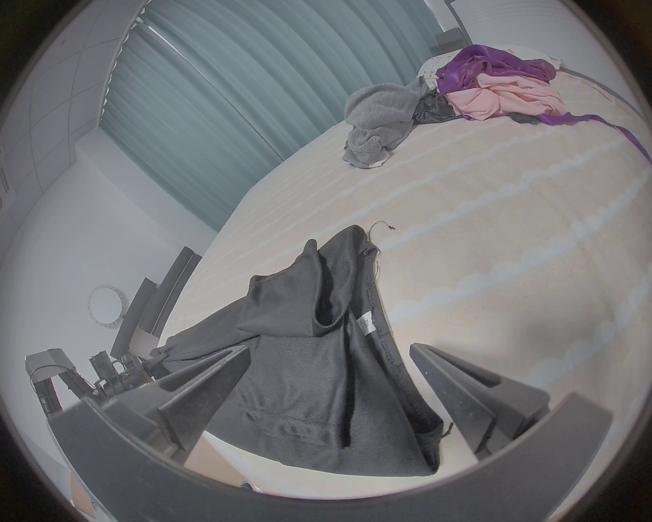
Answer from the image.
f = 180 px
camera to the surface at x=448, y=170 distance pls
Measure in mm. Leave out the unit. 185
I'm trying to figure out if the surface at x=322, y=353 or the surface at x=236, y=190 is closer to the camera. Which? surface at x=322, y=353
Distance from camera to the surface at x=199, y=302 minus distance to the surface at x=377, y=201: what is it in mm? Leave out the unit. 274
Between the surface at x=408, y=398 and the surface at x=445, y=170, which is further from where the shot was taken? surface at x=445, y=170
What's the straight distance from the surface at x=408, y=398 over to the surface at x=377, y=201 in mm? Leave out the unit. 226
